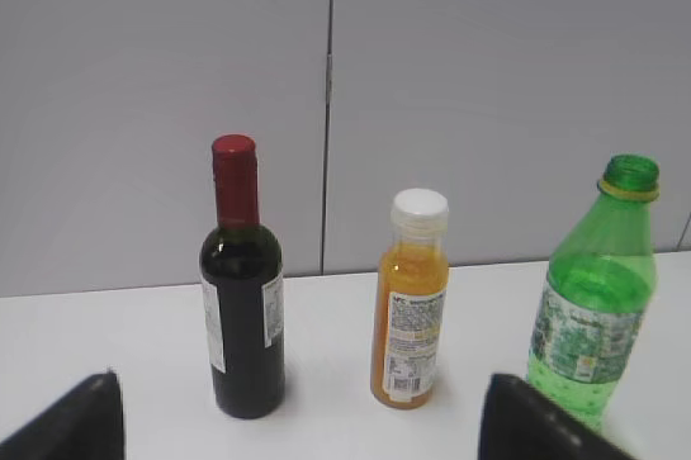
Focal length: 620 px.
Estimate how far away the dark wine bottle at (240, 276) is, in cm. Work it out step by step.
True size ≈ 5.5 cm
Edges: (202, 277), (282, 275)
Size in the image = √((282 − 202)² + (277 − 275)²) = 80 px
Depth = focal length × true size / size in the image = 620 × 5.5 / 80 = 42.6 cm
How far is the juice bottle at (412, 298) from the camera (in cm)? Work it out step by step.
True size ≈ 4.6 cm
Edges: (376, 295), (442, 301)
Size in the image = √((442 − 376)² + (301 − 295)²) = 66 px
Depth = focal length × true size / size in the image = 620 × 4.6 / 66 = 43.2 cm
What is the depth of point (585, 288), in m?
0.37
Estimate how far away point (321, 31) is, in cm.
51.4
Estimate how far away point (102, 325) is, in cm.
57.8
